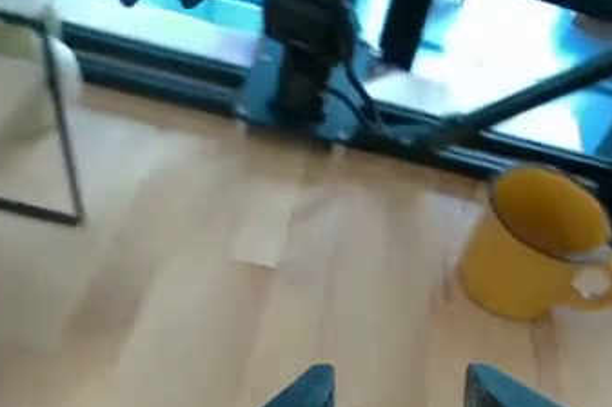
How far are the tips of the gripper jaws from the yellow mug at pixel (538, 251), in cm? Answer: 39.4
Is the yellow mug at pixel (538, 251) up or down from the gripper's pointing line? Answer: down
